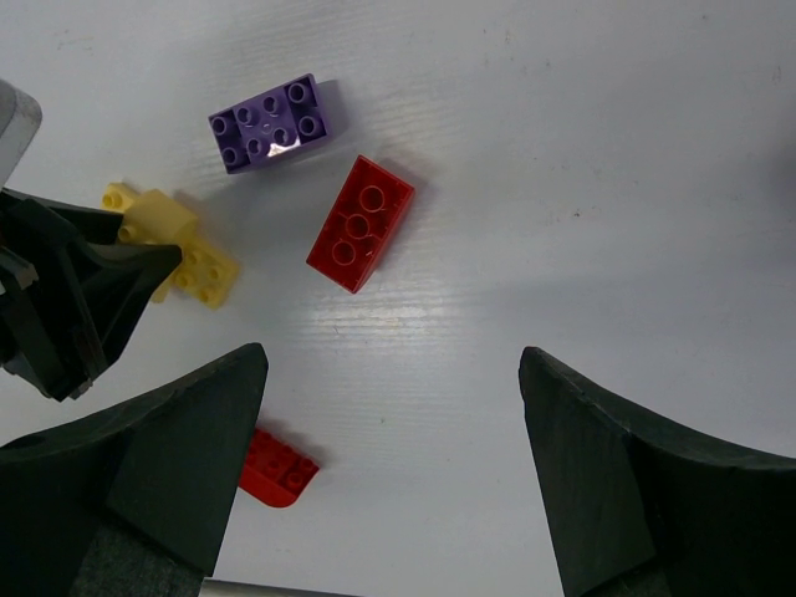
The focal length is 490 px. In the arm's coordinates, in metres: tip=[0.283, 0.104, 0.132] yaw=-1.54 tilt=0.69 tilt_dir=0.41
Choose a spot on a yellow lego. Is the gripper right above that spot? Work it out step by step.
Yellow lego: pixel (187, 255)
Going straight down, the gripper lands at: (465, 279)
Gap right in the image ≈ -0.157 m
Gap up in the image ≈ 0.010 m
Image right, in the arm's axes = (cos(yaw), sin(yaw)) = (cos(-1.54), sin(-1.54)) = (0.031, -1.000)
Image up, in the arm's axes = (-sin(yaw), cos(yaw)) = (1.000, 0.031)
Move = gap right * image right + gap up * image up = -0.157 * (0.031, -1.000) + 0.010 * (1.000, 0.031) = (0.005, 0.157) m
New position = tip + move = (0.283, 0.104) + (0.005, 0.157) = (0.288, 0.261) m
Distance to move = sqrt(0.005^2 + 0.157^2) = 0.157 m
Lined up (within 0.02 m)? 0.157 >= 0.02, so no
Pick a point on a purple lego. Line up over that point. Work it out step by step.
Purple lego: pixel (268, 122)
Going straight down, the gripper lands at: (465, 279)
Gap right in the image ≈ -0.099 m
Gap up in the image ≈ 0.081 m
Image right, in the arm's axes = (cos(yaw), sin(yaw)) = (cos(-1.54), sin(-1.54)) = (0.031, -1.000)
Image up, in the arm's axes = (-sin(yaw), cos(yaw)) = (1.000, 0.031)
Move = gap right * image right + gap up * image up = -0.099 * (0.031, -1.000) + 0.081 * (1.000, 0.031) = (0.078, 0.102) m
New position = tip + move = (0.283, 0.104) + (0.078, 0.102) = (0.361, 0.206) m
Distance to move = sqrt(0.078^2 + 0.102^2) = 0.128 m
Already lined up (within 0.02 m)? 0.128 >= 0.02, so no
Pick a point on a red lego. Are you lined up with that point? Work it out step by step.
Red lego: pixel (361, 222)
Going straight down, the gripper lands at: (465, 279)
Gap right in the image ≈ -0.051 m
Gap up in the image ≈ 0.031 m
Image right, in the arm's axes = (cos(yaw), sin(yaw)) = (cos(-1.54), sin(-1.54)) = (0.031, -1.000)
Image up, in the arm's axes = (-sin(yaw), cos(yaw)) = (1.000, 0.031)
Move = gap right * image right + gap up * image up = -0.051 * (0.031, -1.000) + 0.031 * (1.000, 0.031) = (0.029, 0.052) m
New position = tip + move = (0.283, 0.104) + (0.029, 0.052) = (0.312, 0.156) m
Distance to move = sqrt(0.029^2 + 0.052^2) = 0.060 m
Lined up (within 0.02 m)? 0.060 >= 0.02, so no
